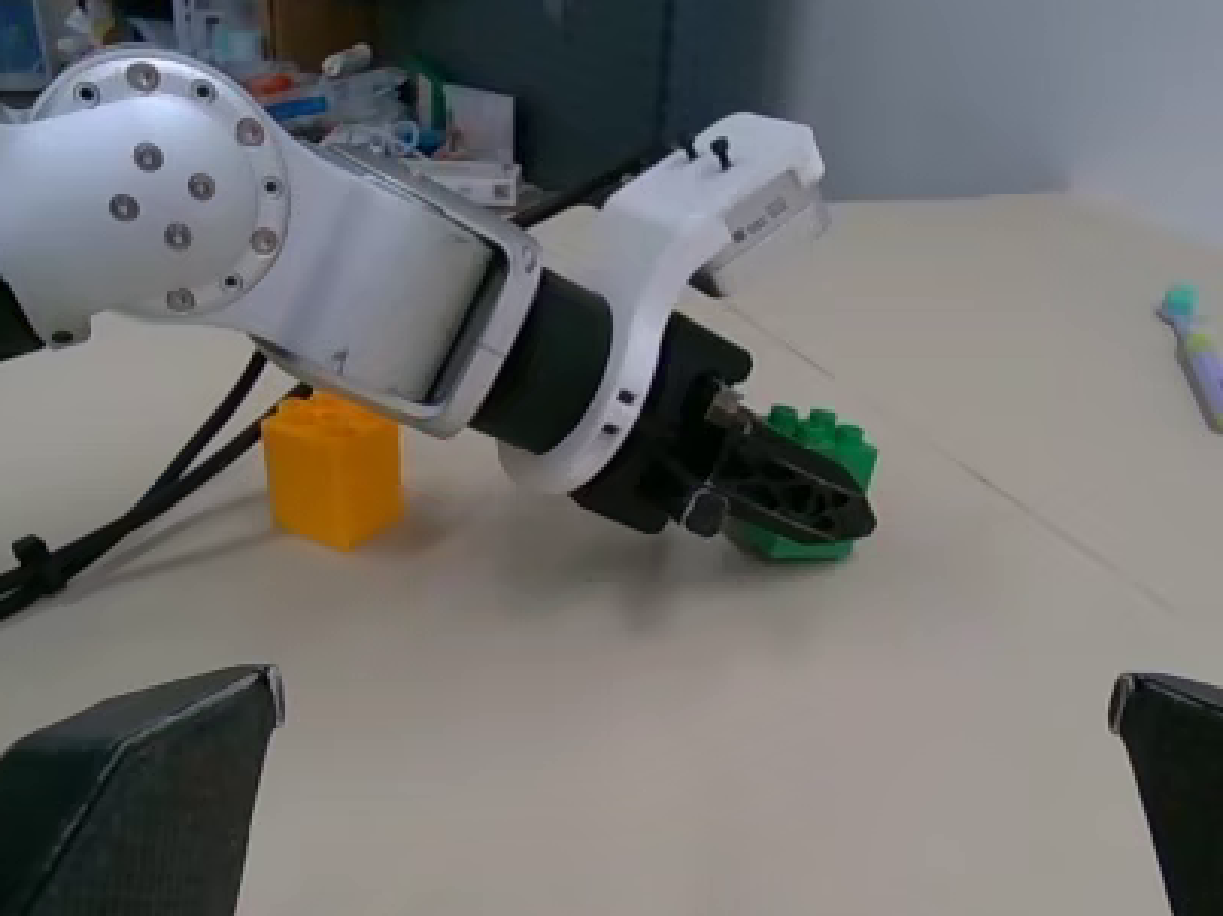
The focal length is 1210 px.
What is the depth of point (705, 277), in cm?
32.7
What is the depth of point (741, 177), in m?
0.316
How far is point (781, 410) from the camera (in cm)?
36.4
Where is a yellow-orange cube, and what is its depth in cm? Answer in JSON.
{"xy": [335, 468], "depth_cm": 35.6}
